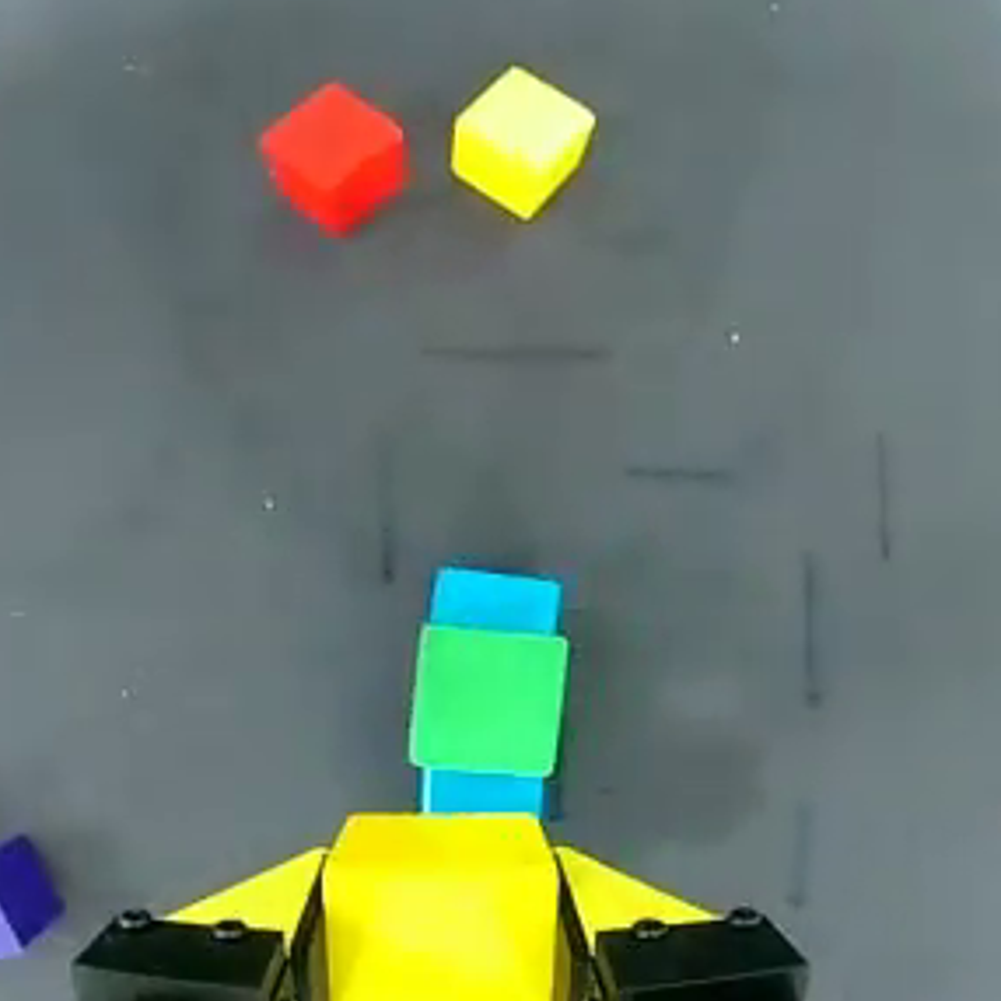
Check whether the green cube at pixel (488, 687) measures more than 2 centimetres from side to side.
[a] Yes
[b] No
a
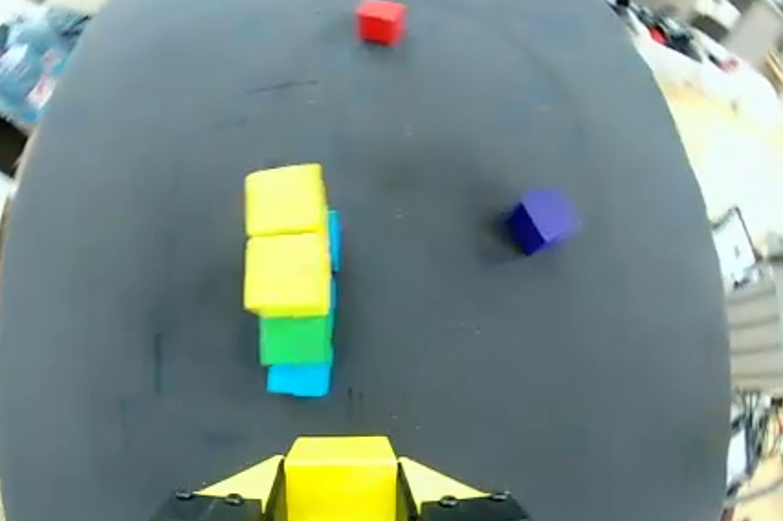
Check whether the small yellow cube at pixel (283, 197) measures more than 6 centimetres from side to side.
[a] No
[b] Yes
a
